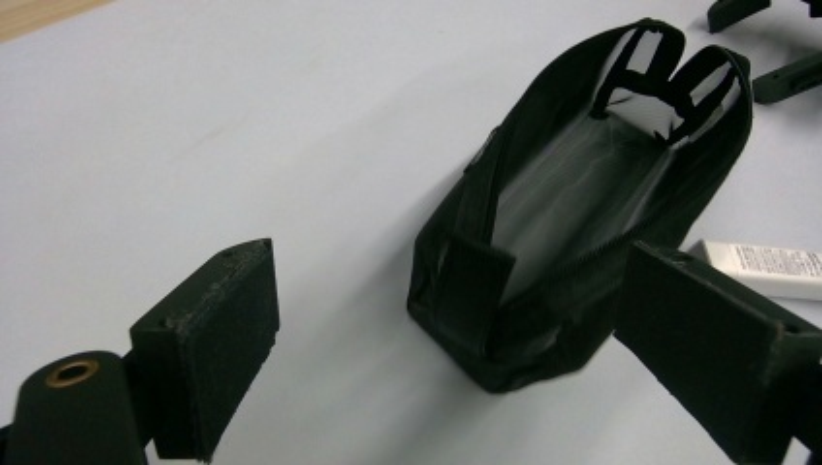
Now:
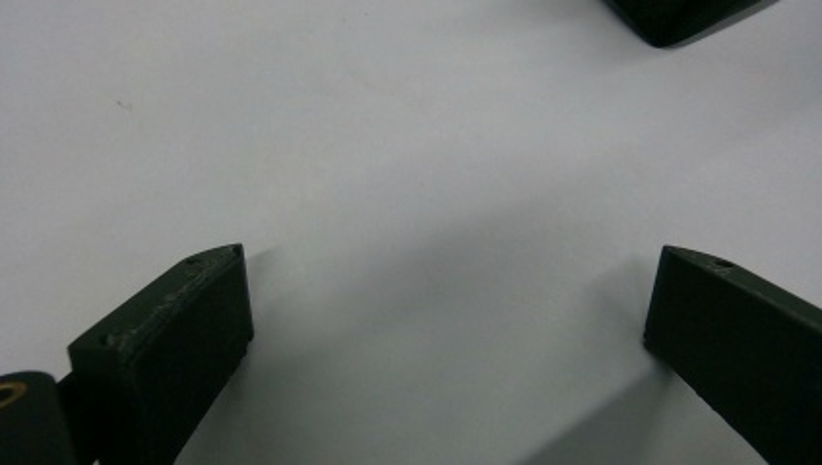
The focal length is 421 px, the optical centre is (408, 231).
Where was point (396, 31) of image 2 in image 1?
[280, 434]
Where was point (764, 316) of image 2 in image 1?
on the gripper
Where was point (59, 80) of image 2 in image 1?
out of view
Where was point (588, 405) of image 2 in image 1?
out of view
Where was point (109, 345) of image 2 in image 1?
on the gripper
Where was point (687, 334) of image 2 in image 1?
on the gripper
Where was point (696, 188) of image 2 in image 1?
out of view
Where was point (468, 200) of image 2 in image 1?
out of view
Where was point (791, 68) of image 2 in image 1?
[590, 386]
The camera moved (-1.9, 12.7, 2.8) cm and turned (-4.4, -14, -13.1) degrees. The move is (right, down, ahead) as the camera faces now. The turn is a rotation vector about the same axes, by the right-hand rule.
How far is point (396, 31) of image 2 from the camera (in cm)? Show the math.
Same point in image 1: (280, 434)
Lens distortion: small
With the camera's turn undone = (280, 434) rotated by (4.4, 14, 13.1) degrees = (353, 366)
Disparity in y = 366 − 31 = 335 px
Pixels from centre = 366 − 231 = 135 px
Depth = (focal length × move down − pixels from centre × move ahead) / disparity = (421 × 12.7 − 135 × 2.8) / 335 = (5346.7 − 378) / 335 = 4968.7 / 335 = 14.8 cm
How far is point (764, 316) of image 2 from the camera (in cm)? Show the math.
Same point in image 1: it moves with the camera, so can't triangulate
Depth ≈ 6.1 cm
